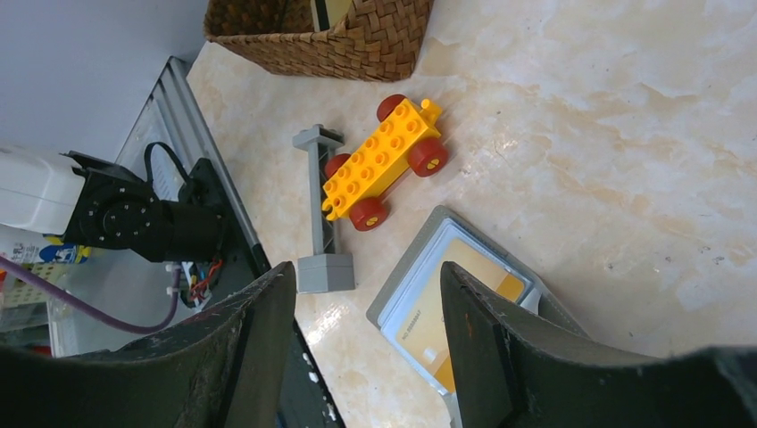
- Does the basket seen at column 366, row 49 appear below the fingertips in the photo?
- no
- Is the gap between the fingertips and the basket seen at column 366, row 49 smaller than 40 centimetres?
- yes
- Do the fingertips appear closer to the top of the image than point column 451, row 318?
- yes
